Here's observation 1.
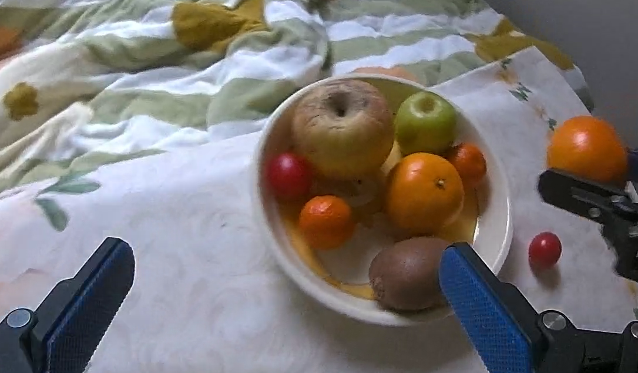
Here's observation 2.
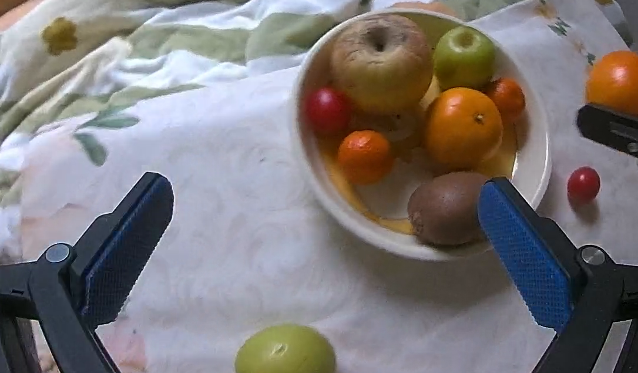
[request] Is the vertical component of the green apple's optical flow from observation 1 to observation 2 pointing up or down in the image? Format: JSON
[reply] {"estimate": "up"}
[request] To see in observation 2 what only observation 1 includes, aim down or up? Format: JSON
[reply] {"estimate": "up"}
